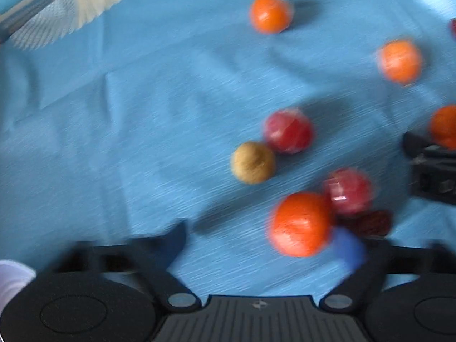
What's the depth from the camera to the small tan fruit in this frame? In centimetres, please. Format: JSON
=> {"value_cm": 15.7}
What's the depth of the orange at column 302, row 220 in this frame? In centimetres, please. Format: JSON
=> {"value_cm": 13.6}
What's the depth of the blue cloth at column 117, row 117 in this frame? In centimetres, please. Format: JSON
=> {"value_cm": 19.2}
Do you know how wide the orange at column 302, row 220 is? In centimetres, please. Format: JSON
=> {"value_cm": 3.3}
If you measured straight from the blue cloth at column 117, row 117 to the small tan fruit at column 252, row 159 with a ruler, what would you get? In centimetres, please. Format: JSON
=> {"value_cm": 12.2}
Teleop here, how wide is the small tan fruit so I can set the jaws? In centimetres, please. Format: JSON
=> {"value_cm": 2.7}
